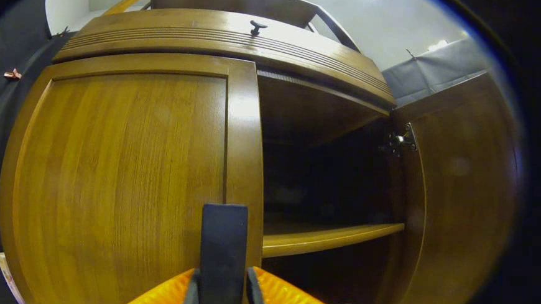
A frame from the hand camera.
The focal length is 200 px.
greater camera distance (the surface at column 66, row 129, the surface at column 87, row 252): the surface at column 66, row 129
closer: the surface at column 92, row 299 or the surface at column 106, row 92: the surface at column 92, row 299
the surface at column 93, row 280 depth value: 7.9 cm
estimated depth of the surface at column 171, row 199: 13.4 cm
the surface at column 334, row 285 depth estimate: 36.1 cm
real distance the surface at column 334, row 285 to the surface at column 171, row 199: 45.8 cm
